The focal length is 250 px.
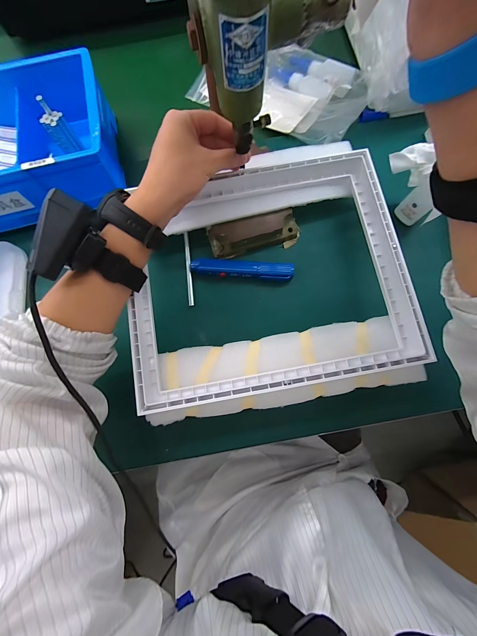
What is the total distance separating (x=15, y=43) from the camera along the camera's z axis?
48.9 cm

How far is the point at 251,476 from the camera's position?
441 mm

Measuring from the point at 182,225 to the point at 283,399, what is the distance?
26.0cm

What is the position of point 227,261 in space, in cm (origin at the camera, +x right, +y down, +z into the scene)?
(-1.6, -8.1, 36.0)

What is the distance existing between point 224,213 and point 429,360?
0.302 metres

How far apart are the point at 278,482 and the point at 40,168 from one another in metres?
0.562

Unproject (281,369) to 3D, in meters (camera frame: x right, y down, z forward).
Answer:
(0.050, 0.060, 0.295)

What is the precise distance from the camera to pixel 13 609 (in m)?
0.139

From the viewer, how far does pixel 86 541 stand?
0.185m

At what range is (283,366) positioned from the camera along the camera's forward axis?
0.298m

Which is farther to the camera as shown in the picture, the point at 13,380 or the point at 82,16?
the point at 82,16

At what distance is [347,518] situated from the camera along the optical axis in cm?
26.0

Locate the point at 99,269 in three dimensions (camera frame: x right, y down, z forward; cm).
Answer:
(-12.9, -4.5, 23.2)

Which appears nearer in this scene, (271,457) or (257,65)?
(257,65)

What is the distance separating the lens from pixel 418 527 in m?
0.792

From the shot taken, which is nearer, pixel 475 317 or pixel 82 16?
pixel 475 317

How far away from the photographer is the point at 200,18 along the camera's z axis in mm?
180

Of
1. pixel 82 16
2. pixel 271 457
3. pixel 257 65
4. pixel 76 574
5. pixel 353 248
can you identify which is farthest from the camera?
pixel 82 16

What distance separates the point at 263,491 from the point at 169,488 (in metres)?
0.189

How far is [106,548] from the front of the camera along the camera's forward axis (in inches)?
7.80

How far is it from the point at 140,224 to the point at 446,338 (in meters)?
0.320

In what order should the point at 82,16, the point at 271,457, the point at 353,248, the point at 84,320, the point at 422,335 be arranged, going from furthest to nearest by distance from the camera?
the point at 82,16
the point at 271,457
the point at 353,248
the point at 422,335
the point at 84,320
